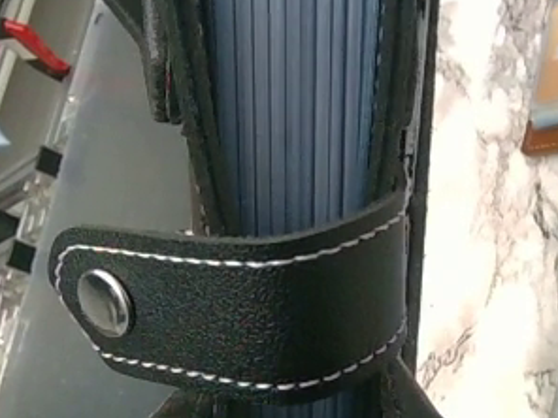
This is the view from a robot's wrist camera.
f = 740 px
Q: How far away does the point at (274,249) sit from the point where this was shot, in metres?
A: Maybe 0.093 metres.
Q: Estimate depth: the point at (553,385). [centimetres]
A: About 28.7 centimetres.
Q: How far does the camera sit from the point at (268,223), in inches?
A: Estimated at 4.2 inches.
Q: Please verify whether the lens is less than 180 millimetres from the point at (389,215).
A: yes
